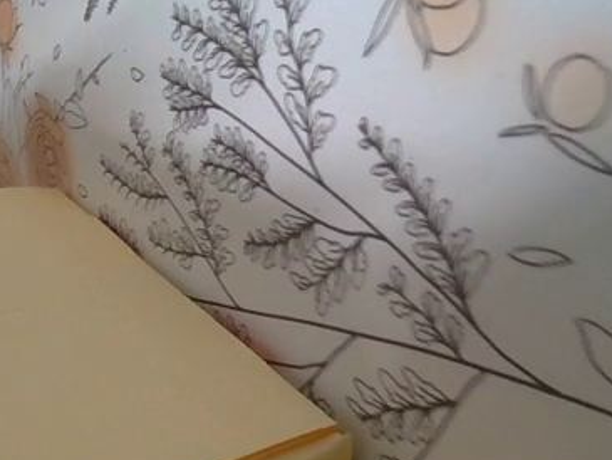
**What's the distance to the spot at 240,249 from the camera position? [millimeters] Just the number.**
105

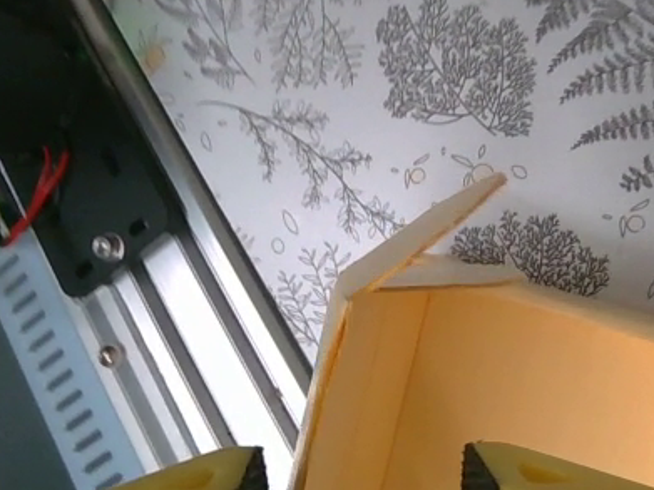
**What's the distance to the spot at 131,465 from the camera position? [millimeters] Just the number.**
305

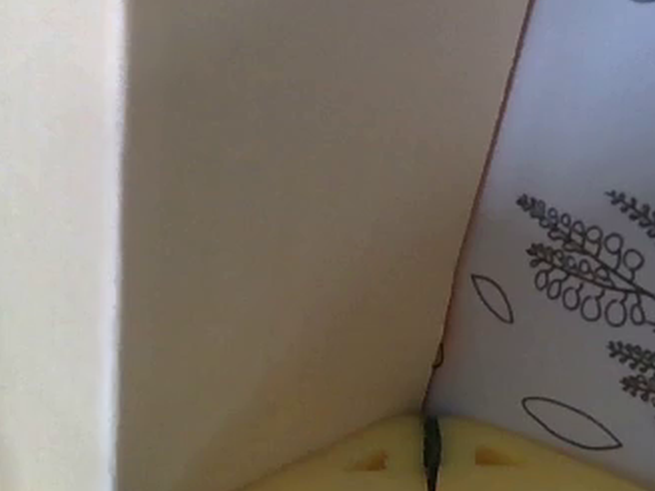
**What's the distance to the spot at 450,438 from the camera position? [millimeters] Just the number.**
85

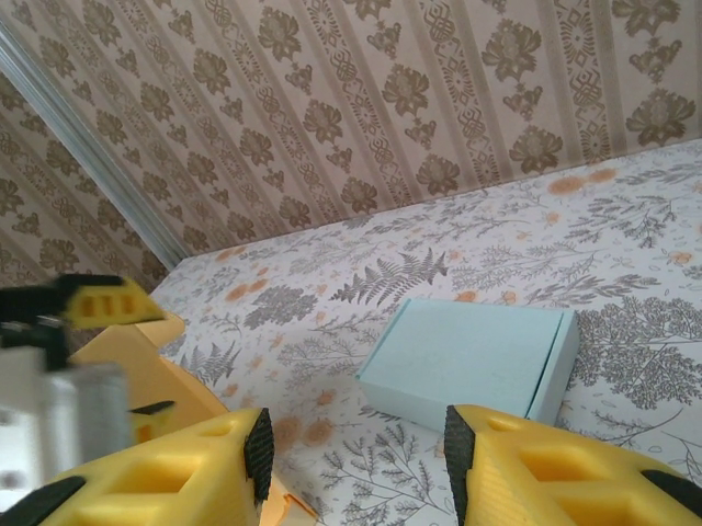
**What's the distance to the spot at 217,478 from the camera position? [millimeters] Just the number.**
62

